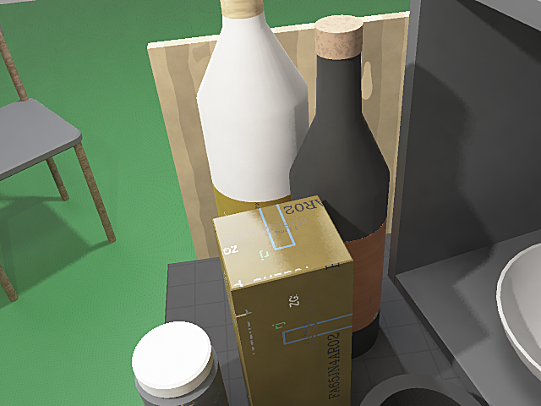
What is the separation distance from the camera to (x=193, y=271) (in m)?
0.593

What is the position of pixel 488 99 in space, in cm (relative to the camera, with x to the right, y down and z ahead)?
(18.3, -8.7, 44.5)

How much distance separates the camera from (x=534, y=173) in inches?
20.55

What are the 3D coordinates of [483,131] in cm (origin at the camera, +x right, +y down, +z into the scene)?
(18.7, -6.3, 46.5)

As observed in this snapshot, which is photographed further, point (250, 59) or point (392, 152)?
point (392, 152)

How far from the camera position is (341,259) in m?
0.316

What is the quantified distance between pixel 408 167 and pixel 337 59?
0.542 ft

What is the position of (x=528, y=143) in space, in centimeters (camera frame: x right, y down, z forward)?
(24.1, -5.6, 49.3)

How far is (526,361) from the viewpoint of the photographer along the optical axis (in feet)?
1.315

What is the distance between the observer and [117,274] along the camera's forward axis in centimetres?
182.9

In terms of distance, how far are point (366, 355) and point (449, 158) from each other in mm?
195

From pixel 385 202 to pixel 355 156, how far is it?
0.051 metres

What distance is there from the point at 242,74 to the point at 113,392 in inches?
52.04

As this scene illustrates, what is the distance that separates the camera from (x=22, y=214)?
84.23 inches

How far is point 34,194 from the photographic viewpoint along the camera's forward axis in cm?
223.8

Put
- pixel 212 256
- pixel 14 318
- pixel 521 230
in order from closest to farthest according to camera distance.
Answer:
pixel 521 230 → pixel 212 256 → pixel 14 318

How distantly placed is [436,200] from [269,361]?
24.0cm

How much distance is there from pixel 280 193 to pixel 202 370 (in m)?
0.149

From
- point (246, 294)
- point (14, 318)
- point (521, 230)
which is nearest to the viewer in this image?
point (246, 294)

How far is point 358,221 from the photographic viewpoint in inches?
15.12

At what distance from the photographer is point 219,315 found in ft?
1.776
